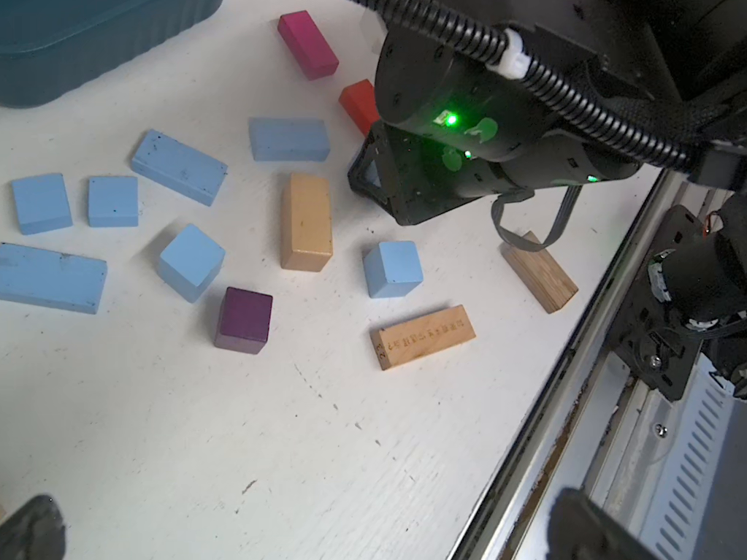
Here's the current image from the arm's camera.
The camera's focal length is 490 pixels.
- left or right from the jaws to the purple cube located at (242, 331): left
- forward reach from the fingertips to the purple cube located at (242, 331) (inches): 7.0
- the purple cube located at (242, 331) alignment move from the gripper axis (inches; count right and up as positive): -1.6, -3.7
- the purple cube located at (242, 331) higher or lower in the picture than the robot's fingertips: higher
